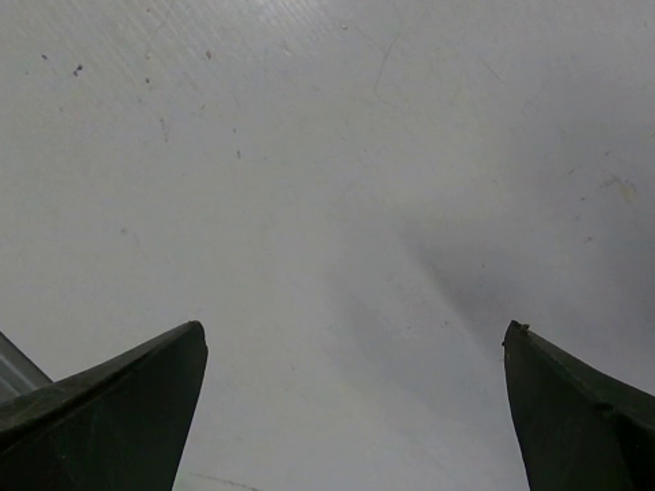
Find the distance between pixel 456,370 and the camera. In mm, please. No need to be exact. The camera is 243 millimeters from pixel 456,370.
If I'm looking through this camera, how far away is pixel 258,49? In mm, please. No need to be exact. Pixel 258,49 sits about 206 millimeters away.
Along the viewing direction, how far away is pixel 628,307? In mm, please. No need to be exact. That's 203 millimeters.
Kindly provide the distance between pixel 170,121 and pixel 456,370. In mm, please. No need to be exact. Somewhere around 169 millimeters.
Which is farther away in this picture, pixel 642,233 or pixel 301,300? Pixel 301,300 is further.
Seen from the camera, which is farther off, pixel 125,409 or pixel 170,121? pixel 170,121
